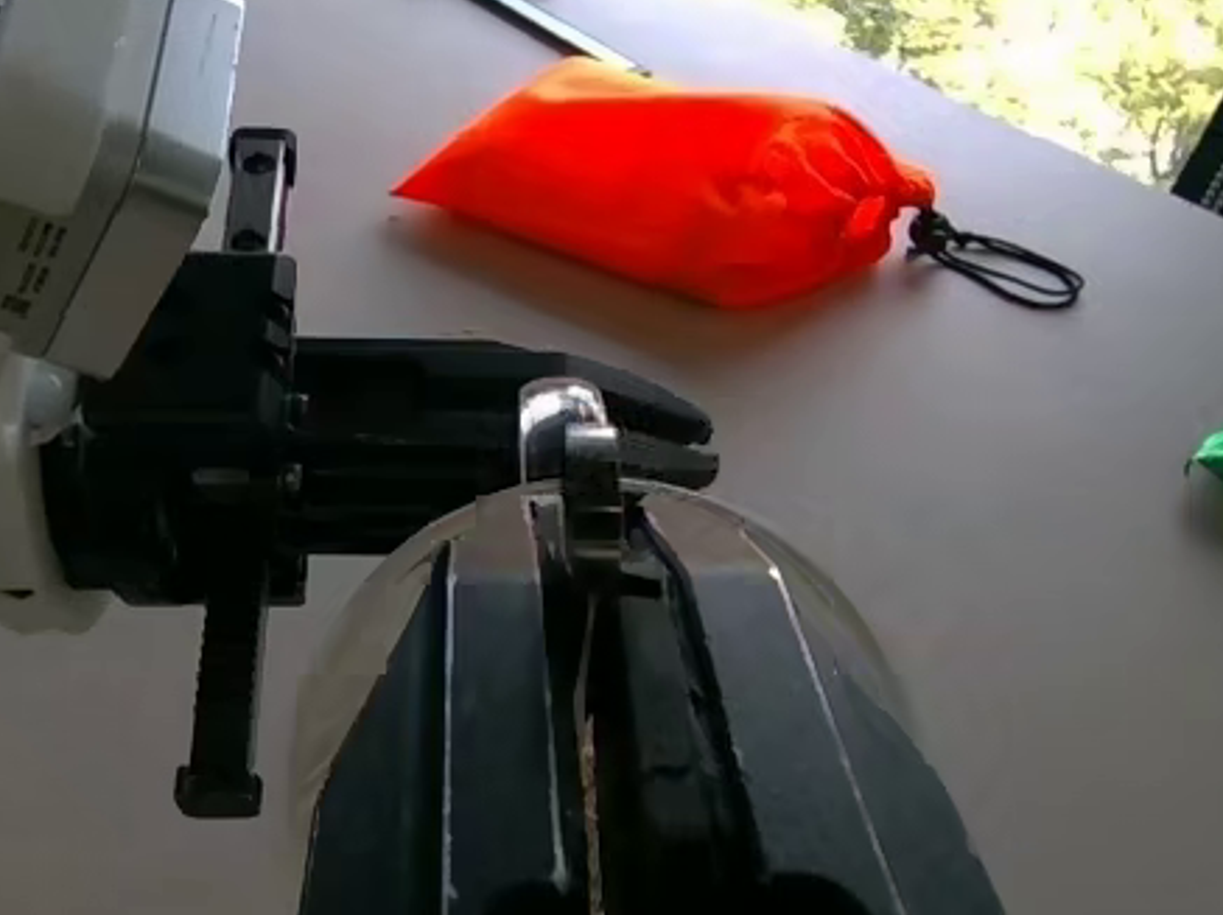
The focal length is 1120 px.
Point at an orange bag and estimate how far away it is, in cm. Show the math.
Position in the image: (715, 197)
Edge pixels: (444, 145), (890, 225)
Size in the image = √((890 − 444)² + (225 − 145)²) = 453 px
Physical size ≈ 18.8 cm
Distance = focal length × physical size / size in the image = 1120 × 18.8 / 453 = 46.5 cm
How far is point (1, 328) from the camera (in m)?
0.143
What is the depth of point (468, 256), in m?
0.461
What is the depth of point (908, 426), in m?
0.400
